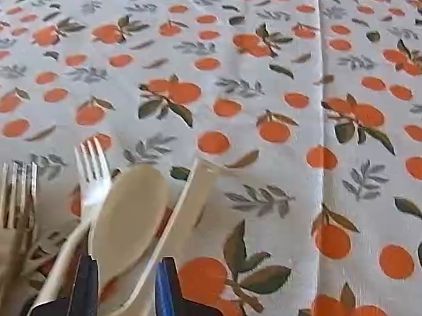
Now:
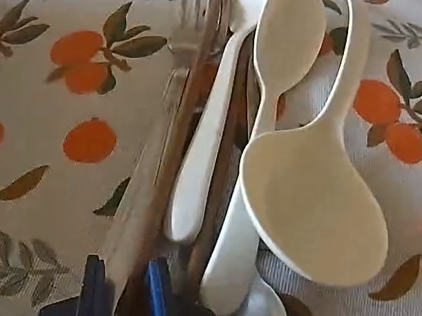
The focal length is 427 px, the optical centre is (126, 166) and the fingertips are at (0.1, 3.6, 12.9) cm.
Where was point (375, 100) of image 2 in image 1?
[202, 277]
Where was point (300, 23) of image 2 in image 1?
[138, 209]
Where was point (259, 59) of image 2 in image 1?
[94, 248]
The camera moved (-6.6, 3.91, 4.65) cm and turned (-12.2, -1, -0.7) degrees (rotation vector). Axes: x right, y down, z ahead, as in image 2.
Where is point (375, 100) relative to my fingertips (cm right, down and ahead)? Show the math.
Match in image 1: (202, 277)
Lens distortion: too large to triangulate
Depth by eye ≈ 15.6 cm
Right of the camera ≈ 10.5 cm
Down from the camera ≈ -2.8 cm
Offset = (right, down, depth) - fingertips = (10.5, -2.8, 15.6) - (0.1, 3.6, 12.9) = (10.4, -6.4, 2.7) cm
Would the fingertips close on that exact spot? no
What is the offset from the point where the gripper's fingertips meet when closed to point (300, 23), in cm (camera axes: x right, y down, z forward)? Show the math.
Match in image 1: (138, 209)
Lens distortion: too large to triangulate
Depth by eye ≈ 16.9 cm
Right of the camera ≈ 7.7 cm
Down from the camera ≈ -6.3 cm
Offset = (right, down, depth) - fingertips = (7.7, -6.3, 16.9) - (0.1, 3.6, 12.9) = (7.6, -9.9, 4.0) cm
Would the fingertips close on that exact spot? no
